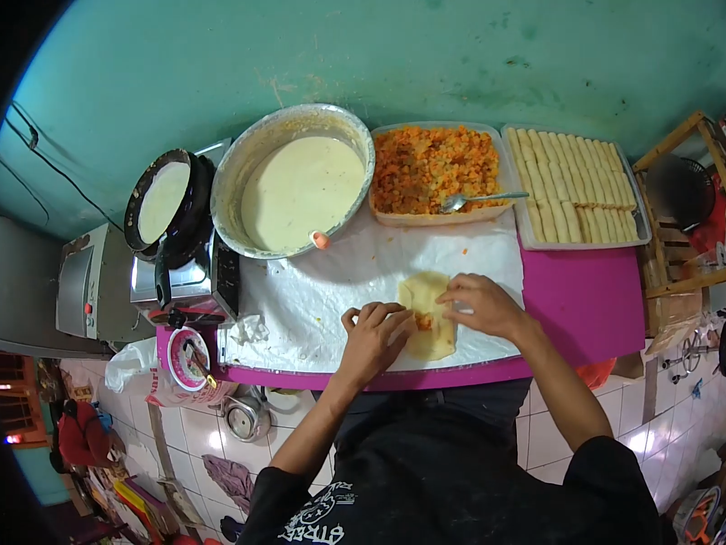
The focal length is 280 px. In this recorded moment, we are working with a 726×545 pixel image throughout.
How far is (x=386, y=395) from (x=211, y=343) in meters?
0.390

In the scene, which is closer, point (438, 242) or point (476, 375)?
point (476, 375)

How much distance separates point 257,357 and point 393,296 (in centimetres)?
29.3

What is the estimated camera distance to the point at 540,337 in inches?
13.13

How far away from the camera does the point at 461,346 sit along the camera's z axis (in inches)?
18.13

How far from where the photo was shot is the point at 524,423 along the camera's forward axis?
93.5 cm

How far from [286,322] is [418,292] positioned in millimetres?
251

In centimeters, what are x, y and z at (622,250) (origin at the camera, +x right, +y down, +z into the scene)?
(58.6, -5.3, 42.9)

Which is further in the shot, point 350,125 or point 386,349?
point 350,125

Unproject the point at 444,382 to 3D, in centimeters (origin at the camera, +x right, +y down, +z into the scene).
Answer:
(14.2, 19.8, 46.0)

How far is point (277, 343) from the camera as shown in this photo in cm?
51.2

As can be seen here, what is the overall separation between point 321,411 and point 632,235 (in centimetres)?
75.0

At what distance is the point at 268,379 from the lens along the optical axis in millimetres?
506

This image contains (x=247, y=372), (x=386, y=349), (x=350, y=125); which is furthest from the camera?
(x=247, y=372)

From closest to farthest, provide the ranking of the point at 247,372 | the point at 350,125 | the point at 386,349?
the point at 386,349 → the point at 350,125 → the point at 247,372

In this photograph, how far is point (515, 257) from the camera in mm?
477

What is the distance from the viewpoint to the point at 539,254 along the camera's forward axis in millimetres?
463

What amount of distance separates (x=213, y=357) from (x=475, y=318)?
20.87 inches

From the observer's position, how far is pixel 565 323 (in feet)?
1.460

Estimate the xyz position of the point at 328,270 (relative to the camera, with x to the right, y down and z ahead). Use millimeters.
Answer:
(-65, -3, 526)

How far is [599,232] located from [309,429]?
0.679m

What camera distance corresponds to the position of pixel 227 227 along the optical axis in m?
0.457

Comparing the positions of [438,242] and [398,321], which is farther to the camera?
[438,242]
